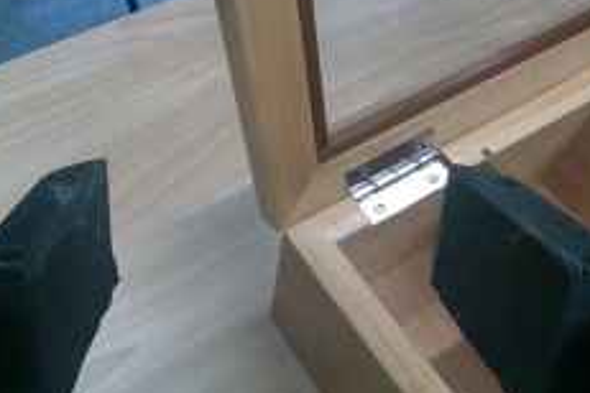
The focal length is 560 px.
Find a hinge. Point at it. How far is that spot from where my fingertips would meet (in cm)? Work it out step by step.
Where the fingertips would meet: pixel (275, 215), depth ≈ 11.2 cm
Hinge: pixel (397, 177), depth ≈ 19.1 cm
Forward = object depth - fingertip depth = 19.1 - 11.2 = 7.9 cm
Right of the fingertips ≈ 5.0 cm
Down from the fingertips ≈ -0.9 cm
Straight-line distance = √(forward² + right² + down²) = √(7.9² + 5.0² + (-0.9)²) = 9.4 cm
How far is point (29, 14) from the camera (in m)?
1.255
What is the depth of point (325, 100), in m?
0.174
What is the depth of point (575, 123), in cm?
22.3
